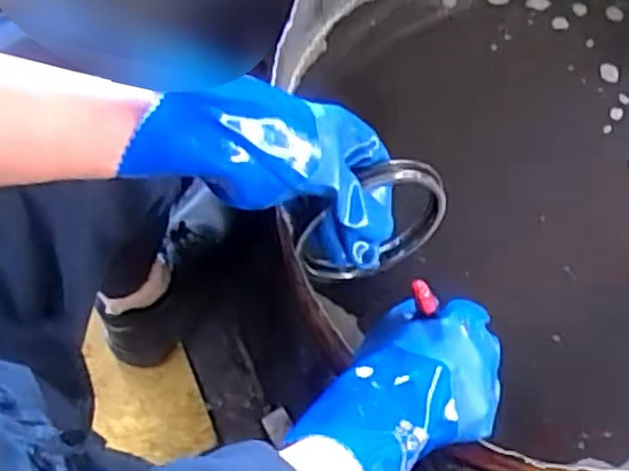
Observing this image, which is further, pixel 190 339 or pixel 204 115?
pixel 190 339

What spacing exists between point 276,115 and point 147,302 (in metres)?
0.447

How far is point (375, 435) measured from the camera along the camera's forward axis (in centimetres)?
43.9

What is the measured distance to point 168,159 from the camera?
48.7cm

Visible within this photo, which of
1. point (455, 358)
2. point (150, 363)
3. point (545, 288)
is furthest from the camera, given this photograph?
point (150, 363)

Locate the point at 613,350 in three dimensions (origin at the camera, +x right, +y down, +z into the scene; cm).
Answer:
(26.3, 10.2, 63.2)

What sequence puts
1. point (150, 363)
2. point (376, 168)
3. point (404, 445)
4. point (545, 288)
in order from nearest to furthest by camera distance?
1. point (404, 445)
2. point (376, 168)
3. point (545, 288)
4. point (150, 363)

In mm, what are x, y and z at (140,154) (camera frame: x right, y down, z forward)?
(-111, -52, 484)

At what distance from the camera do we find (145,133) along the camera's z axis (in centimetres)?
46.8

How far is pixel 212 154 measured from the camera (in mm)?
480

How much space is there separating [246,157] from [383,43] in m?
0.346

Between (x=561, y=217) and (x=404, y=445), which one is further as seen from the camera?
(x=561, y=217)

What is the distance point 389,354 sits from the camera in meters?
0.509

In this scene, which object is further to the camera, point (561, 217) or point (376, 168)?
point (561, 217)

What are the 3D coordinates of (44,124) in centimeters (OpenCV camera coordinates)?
(-16.8, -6.9, 47.2)

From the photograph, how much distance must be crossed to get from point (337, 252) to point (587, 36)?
1.271 feet

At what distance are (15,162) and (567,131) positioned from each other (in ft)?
1.633

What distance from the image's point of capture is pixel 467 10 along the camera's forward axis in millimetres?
764

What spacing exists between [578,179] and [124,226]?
418mm

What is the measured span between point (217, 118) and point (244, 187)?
61 millimetres

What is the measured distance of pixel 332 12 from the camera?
0.769 metres

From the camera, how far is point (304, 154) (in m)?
0.496

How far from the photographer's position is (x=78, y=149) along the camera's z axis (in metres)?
0.481
